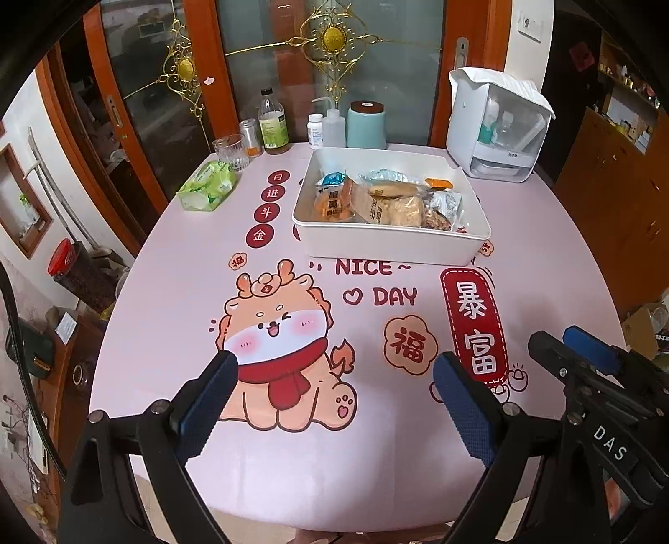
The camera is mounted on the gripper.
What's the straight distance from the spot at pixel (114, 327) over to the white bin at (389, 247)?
54.4 cm.
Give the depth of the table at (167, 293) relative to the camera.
41.2 cm.
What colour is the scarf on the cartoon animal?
The scarf is red.
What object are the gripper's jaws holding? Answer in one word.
Nothing
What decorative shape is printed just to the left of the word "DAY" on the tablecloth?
A heart outline
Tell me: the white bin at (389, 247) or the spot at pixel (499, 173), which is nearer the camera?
The white bin at (389, 247).
